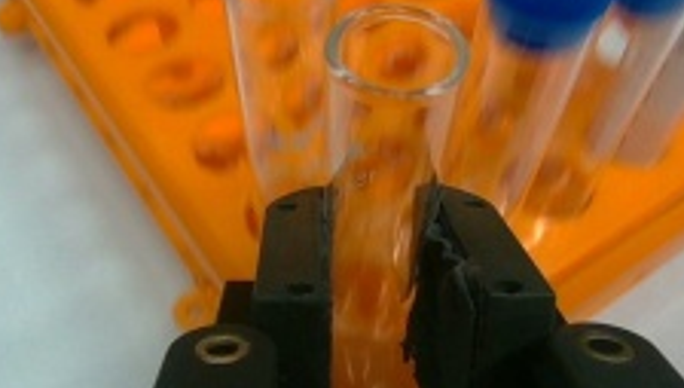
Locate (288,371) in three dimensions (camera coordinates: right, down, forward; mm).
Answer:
(-6, 21, 78)

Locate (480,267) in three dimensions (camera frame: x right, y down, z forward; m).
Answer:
(0.016, 0.009, 0.080)

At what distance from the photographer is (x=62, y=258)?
0.178 metres

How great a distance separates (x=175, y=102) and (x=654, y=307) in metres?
0.128

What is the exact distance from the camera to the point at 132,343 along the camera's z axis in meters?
0.163

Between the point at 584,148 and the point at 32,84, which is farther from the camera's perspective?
the point at 32,84

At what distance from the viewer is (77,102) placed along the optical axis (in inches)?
8.25

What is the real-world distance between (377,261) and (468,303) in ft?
0.043

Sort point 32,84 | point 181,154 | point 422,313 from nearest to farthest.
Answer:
point 422,313, point 181,154, point 32,84

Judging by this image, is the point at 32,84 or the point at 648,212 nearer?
the point at 648,212

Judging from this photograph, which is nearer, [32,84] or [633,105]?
[633,105]

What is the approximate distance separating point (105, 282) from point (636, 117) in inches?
5.21

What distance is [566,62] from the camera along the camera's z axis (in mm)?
84

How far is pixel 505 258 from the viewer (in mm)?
82

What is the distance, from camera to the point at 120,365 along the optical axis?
0.523 feet

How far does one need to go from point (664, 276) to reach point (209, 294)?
117mm

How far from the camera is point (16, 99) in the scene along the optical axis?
0.216 m

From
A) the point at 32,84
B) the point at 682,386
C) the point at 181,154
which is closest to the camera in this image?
the point at 682,386

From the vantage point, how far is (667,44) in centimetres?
9.7

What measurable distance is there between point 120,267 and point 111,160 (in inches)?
1.55

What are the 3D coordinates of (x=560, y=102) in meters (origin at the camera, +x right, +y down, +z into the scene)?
(0.030, -0.012, 0.093)

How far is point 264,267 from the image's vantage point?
0.270ft
